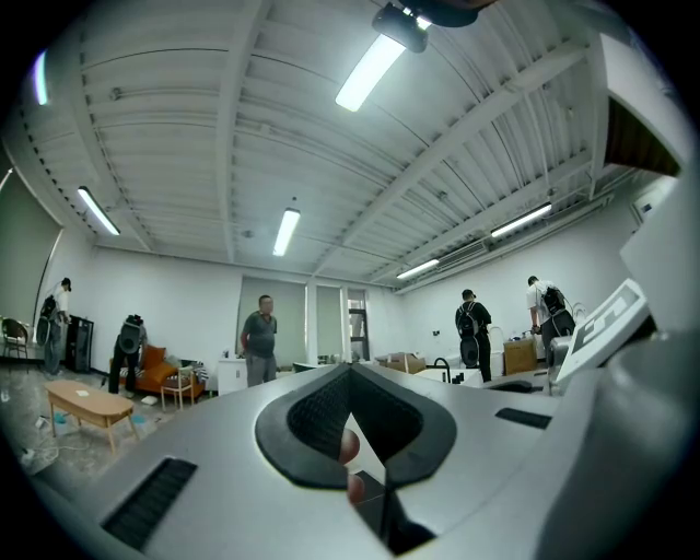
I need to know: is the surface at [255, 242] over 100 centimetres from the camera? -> yes
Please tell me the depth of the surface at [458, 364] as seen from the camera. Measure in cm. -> 304.9
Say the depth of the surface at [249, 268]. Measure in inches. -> 134.1
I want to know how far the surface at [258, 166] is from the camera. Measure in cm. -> 145.1
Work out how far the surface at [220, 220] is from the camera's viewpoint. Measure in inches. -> 76.9
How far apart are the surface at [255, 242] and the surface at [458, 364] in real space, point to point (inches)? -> 193.9
